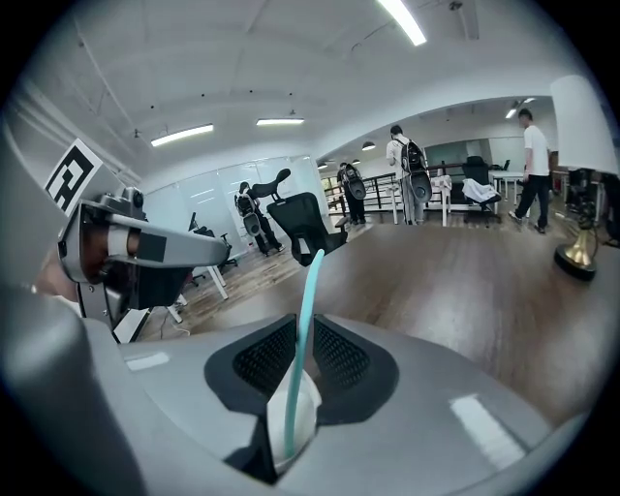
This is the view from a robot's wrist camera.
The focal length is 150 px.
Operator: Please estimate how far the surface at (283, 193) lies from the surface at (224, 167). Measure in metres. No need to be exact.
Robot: About 1.8 meters.
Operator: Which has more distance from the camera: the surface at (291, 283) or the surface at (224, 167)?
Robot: The surface at (224, 167).
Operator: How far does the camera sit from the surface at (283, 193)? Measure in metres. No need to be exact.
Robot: About 4.1 meters.
